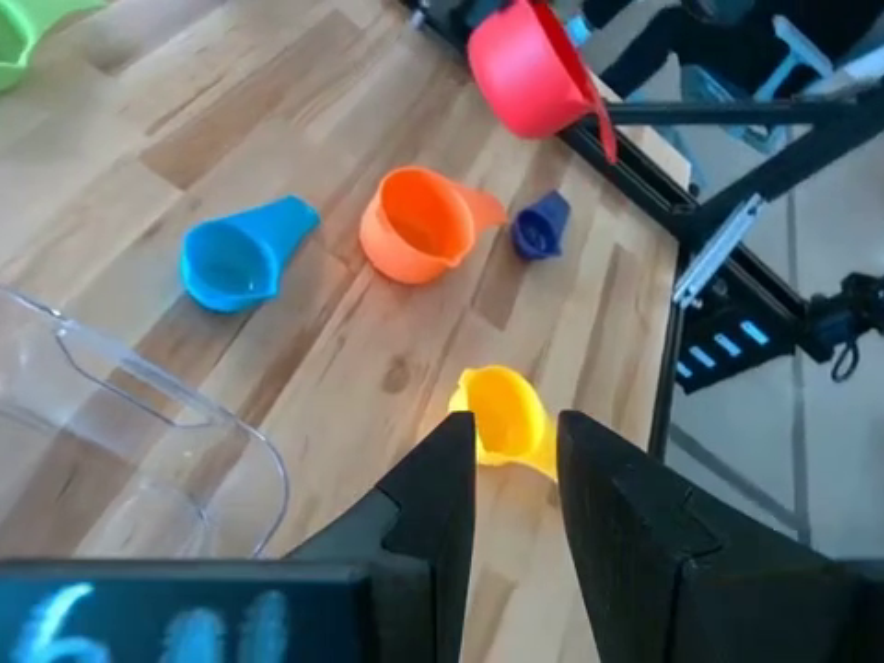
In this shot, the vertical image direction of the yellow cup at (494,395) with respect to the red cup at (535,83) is down.
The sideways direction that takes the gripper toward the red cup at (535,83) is right.
